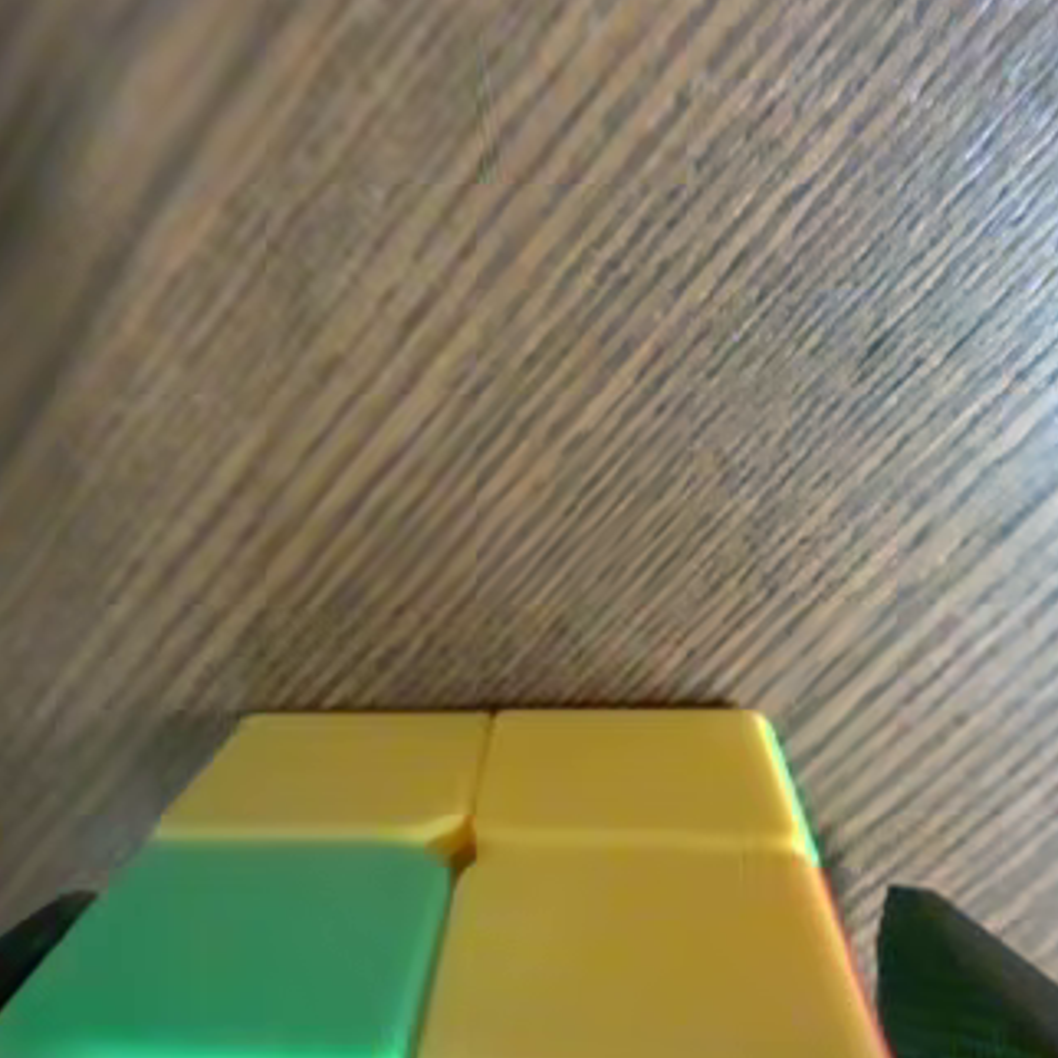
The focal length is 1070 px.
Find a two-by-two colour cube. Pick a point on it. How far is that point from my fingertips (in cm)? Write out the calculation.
Where the fingertips would meet: pixel (464, 953), depth ≈ 9.5 cm
Two-by-two colour cube: pixel (458, 941), depth ≈ 6.7 cm
Forward = object depth − fingertip depth = 6.7 − 9.5 = -2.8 cm
Right of the fingertips ≈ 0.0 cm
Down from the fingertips ≈ -1.1 cm
Total distance = √(forward² + right² + down²) = √((-2.8)² + 0.0² + (-1.1)²) = 3.0 cm
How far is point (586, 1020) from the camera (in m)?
0.060
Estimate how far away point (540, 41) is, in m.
0.085
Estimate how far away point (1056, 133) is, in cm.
8.3
